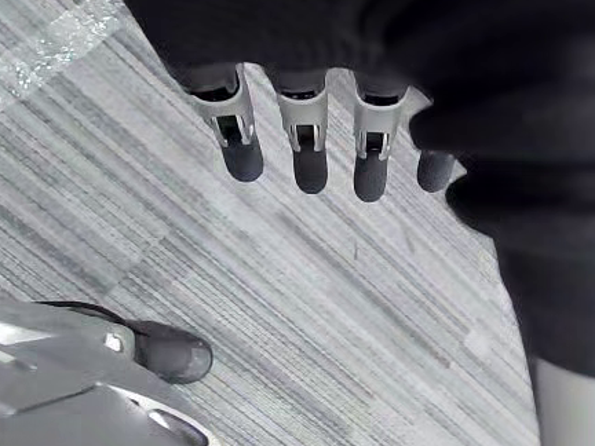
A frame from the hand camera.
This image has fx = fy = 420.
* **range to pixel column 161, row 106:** 59.8 centimetres
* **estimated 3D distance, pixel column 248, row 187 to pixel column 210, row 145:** 7.8 centimetres
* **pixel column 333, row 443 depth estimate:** 61.2 centimetres
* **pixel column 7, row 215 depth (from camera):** 54.4 centimetres
